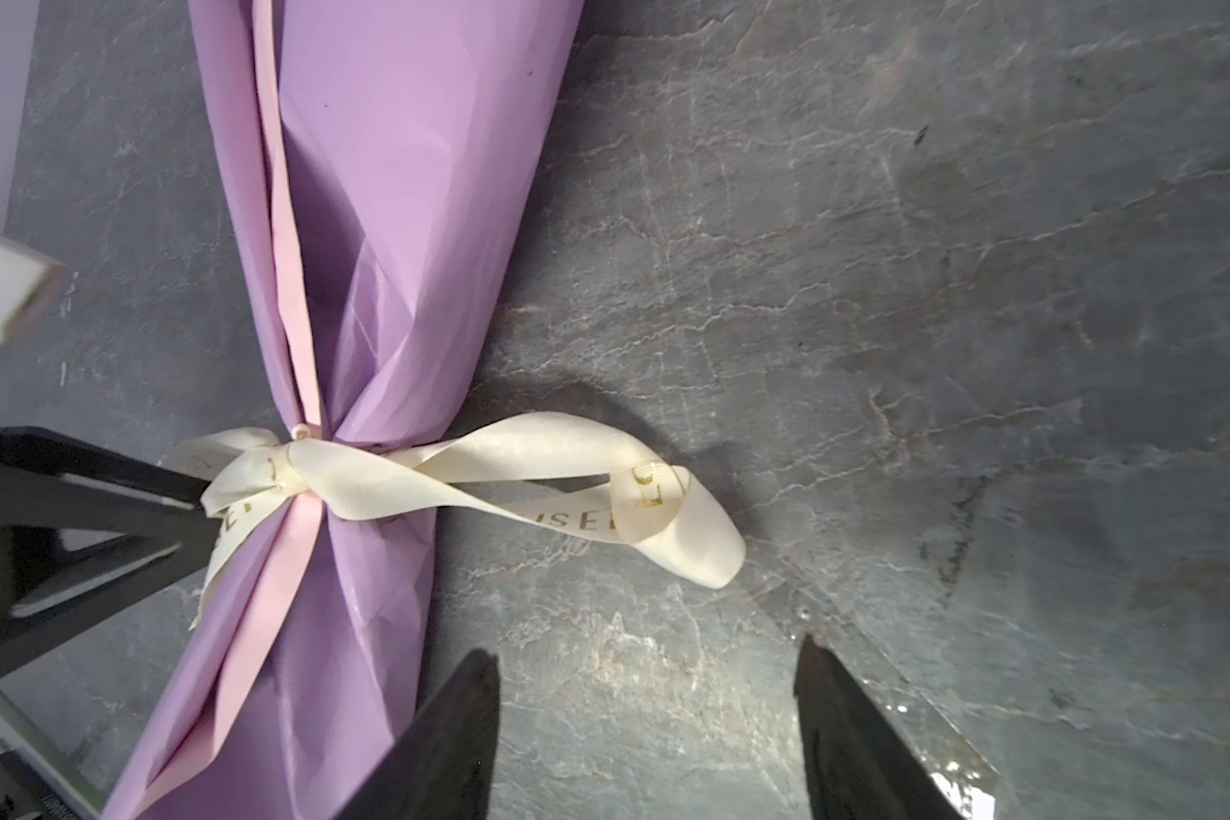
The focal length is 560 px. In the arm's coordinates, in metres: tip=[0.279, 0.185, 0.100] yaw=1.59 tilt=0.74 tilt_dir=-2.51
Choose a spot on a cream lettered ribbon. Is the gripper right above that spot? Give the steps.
Cream lettered ribbon: at (558, 435)
Where the gripper would land: (774, 567)
Gap right in the picture: about -0.062 m
Gap up in the picture: about 0.038 m
Picture right, in the arm's axes = (cos(yaw), sin(yaw)) = (cos(1.59), sin(1.59)) = (-0.019, 1.000)
Picture up, in the arm's axes = (-sin(yaw), cos(yaw)) = (-1.000, -0.019)
Move = gap right * picture right + gap up * picture up = -0.062 * (-0.019, 1.000) + 0.038 * (-1.000, -0.019) = (-0.037, -0.063) m
Goal = tip + move = (0.279, 0.185) + (-0.037, -0.063) = (0.242, 0.122) m
Length of the move = sqrt((-0.037)^2 + (-0.063)^2) = 0.073 m
Lined up (within 0.02 m)? 0.073 >= 0.02, so no
